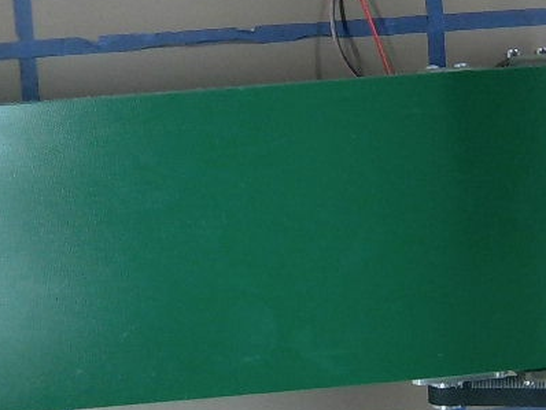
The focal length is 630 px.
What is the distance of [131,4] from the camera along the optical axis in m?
0.378

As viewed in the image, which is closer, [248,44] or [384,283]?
[384,283]

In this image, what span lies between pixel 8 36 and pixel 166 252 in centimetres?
16.9

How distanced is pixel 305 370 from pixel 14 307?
0.473 ft

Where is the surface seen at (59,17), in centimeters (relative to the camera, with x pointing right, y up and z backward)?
(-12.1, 10.7, -38.0)

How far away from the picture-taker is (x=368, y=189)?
12.21 inches

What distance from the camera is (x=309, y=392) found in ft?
1.250

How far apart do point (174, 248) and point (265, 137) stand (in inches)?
2.74

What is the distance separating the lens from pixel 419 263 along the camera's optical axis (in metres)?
0.310

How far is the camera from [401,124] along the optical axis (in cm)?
30.8

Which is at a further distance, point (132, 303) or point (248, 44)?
point (248, 44)

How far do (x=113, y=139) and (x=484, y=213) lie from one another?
0.605 ft

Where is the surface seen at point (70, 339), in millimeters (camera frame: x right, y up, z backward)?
(-98, -66, -314)

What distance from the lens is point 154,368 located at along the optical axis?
1.025 feet

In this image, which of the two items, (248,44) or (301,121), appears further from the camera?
(248,44)

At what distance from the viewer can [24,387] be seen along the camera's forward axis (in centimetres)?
31.4

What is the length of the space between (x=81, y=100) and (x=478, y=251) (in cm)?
20.5

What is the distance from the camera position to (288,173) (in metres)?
0.310

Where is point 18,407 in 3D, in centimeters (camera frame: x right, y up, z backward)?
(-12.3, -9.9, -31.3)

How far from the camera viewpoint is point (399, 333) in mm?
309

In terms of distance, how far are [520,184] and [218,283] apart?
0.516 feet
